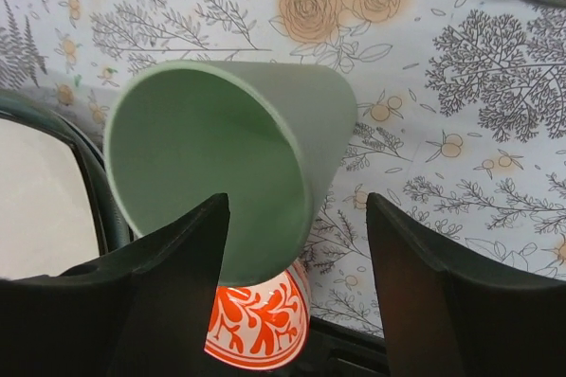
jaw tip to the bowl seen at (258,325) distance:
17.6cm.
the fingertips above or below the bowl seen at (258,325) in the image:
Above.
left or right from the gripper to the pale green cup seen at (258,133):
Left.
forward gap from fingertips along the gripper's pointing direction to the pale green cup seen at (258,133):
7.7cm.
